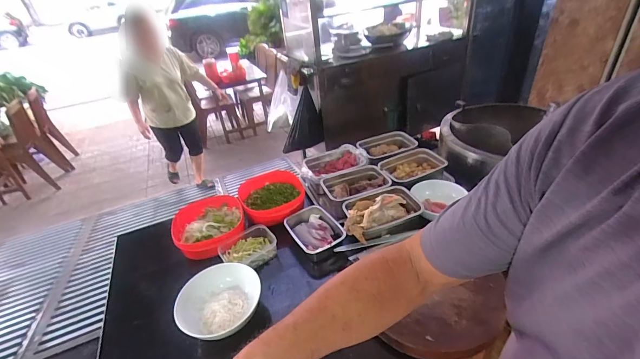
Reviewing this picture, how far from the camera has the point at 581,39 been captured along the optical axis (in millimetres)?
1169

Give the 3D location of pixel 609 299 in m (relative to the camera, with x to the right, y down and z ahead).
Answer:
(0.186, 0.077, 0.205)

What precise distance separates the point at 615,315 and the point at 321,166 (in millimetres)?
1014

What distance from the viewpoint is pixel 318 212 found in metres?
0.990

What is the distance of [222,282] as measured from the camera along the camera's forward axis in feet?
2.599

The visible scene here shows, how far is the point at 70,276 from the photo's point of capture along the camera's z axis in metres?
1.821

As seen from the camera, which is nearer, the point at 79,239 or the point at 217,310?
the point at 217,310

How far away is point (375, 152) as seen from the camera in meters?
1.163

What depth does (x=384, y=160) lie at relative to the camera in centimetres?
110.2

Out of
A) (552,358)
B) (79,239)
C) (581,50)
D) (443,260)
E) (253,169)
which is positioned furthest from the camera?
(253,169)

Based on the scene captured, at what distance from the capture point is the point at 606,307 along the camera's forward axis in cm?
20.7

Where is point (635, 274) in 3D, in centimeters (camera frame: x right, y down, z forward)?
(18.8, 5.7, 19.0)

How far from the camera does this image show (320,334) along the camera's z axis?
347 millimetres

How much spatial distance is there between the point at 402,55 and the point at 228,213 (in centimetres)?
156.2

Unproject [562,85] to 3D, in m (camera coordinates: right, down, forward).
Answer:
(0.968, -0.375, 1.277)

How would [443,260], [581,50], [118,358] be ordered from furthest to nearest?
[581,50] → [118,358] → [443,260]

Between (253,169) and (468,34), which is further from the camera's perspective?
(253,169)

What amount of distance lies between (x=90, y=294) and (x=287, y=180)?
1352mm

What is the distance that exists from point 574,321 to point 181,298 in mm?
738

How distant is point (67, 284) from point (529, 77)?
3.046m

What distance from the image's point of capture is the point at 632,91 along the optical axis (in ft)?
0.693

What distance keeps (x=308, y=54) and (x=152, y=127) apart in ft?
3.919

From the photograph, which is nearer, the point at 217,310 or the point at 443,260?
the point at 443,260
